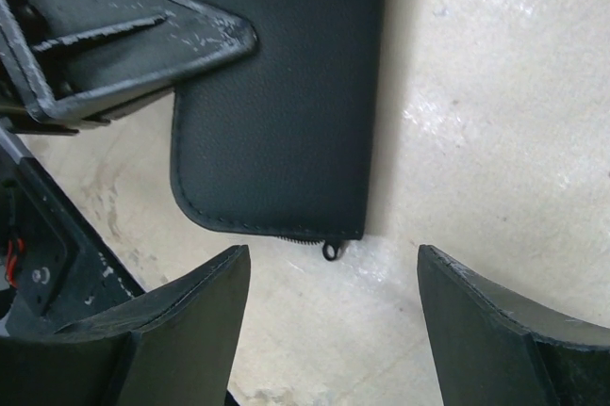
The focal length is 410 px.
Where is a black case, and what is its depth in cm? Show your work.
Position in the image: (272, 144)
Opposite edges: (180, 85), (374, 99)
Size in the image = √((374 - 180)² + (99 - 85)²) = 195 px
Real size ≈ 8.7 cm
Depth = focal length · real size / size in the image = 410 · 8.7 / 195 = 18.3 cm
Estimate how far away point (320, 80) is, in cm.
18.1
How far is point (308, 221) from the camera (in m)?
0.187
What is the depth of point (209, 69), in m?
0.175
